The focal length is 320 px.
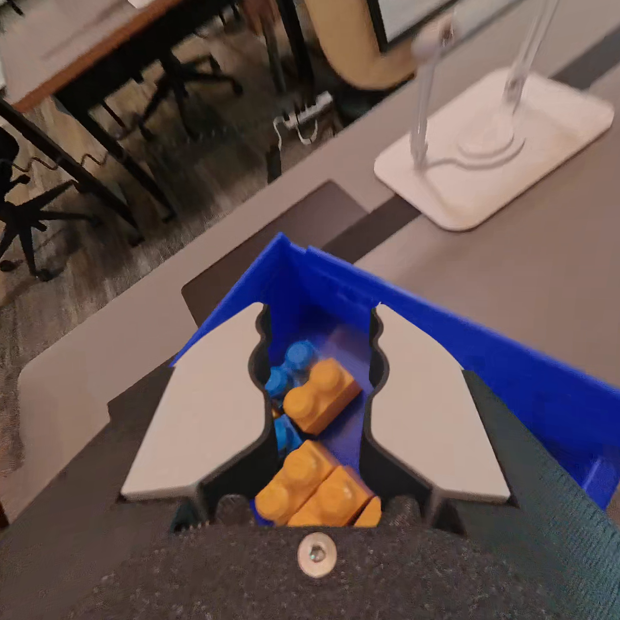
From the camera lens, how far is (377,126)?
46.9 centimetres

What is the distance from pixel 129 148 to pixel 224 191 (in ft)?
3.140

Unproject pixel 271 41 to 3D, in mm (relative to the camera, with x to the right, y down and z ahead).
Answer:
(-143, -1044, 1358)

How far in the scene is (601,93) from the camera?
37.5 cm

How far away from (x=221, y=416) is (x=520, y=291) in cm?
32.2

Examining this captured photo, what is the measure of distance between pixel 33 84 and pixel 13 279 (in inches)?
50.85

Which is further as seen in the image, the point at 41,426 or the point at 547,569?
the point at 41,426

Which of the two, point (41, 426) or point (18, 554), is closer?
point (18, 554)

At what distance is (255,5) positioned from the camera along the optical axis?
2145mm

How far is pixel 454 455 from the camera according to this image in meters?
0.066

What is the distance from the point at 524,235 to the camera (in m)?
0.328

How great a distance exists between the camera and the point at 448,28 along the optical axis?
0.237 m

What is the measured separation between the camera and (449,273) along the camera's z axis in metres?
0.336

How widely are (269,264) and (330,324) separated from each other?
0.099 metres

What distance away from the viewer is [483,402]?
0.079 metres

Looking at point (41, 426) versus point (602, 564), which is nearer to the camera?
point (602, 564)

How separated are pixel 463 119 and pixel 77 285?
6.303 ft

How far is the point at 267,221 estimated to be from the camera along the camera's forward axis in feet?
1.497

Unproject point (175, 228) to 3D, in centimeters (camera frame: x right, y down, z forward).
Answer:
(-66.4, -39.4, 167.9)

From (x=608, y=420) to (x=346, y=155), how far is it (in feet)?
1.366

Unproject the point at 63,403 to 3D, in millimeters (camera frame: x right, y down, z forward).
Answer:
(-320, 124, 428)
